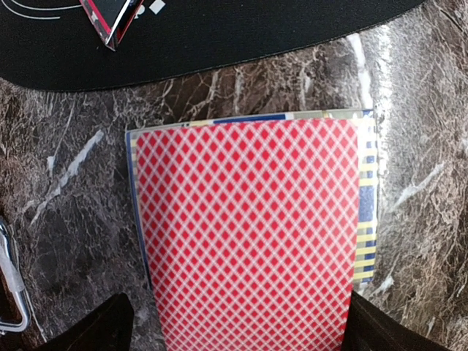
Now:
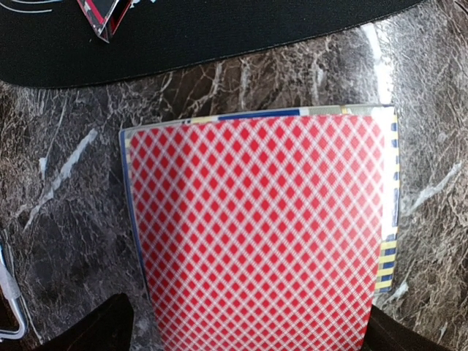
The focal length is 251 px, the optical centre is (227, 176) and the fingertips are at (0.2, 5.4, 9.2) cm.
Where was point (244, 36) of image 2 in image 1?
[238, 47]
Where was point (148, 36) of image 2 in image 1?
[151, 45]
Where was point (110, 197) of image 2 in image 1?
[115, 193]
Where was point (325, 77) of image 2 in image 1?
[311, 84]
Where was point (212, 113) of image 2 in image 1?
[209, 117]
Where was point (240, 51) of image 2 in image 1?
[234, 61]
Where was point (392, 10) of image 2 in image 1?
[377, 21]
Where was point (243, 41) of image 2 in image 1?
[238, 51]
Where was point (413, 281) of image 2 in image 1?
[398, 275]
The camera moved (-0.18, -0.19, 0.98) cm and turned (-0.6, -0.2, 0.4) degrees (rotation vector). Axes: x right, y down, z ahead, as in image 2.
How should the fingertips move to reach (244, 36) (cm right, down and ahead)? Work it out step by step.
Match in image 1: (238, 47)
Lens distortion: too large to triangulate
Depth: about 8.4 cm
Right of the camera: about 0.6 cm
Down from the camera: about -5.2 cm
From the fingertips = (right, down, depth) - fingertips = (0.6, -5.2, 8.4) - (0.2, 5.4, 9.2) = (0.4, -10.6, -0.8) cm
Between the fingers? no
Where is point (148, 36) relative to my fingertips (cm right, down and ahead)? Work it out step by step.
Match in image 1: (151, 45)
Lens distortion: too large to triangulate
Depth: about 8.9 cm
Right of the camera: about -3.3 cm
Down from the camera: about -5.8 cm
From the fingertips = (right, down, depth) - fingertips = (-3.3, -5.8, 8.9) - (0.2, 5.4, 9.2) = (-3.5, -11.2, -0.3) cm
Between the fingers? no
